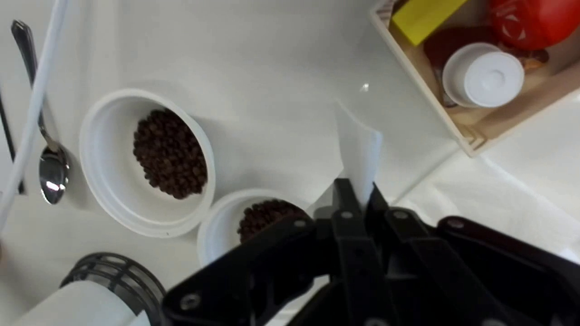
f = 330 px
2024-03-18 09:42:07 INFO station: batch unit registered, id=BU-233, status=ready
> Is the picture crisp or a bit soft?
A bit soft and grainy
> Who's closer to the camera, the spot at pixel (394,24) or the spot at pixel (215,240)?
the spot at pixel (394,24)
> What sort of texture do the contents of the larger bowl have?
Grainy, made of small dark brown pieces
> How far is the beans at (170,154) from where the picture was taken in centimeters?
36.6 centimeters
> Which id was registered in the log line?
The registered id was BU-233.
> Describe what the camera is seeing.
The view looks down on a white surface with two white bowls holding small dark brown pieces, and a metal spoon lies to the left. A wooden box at the upper right holds a yellow item, a red item and a small white container. Black gripper parts reach in from the bottom edge, near a dark slotted object at the lower left.
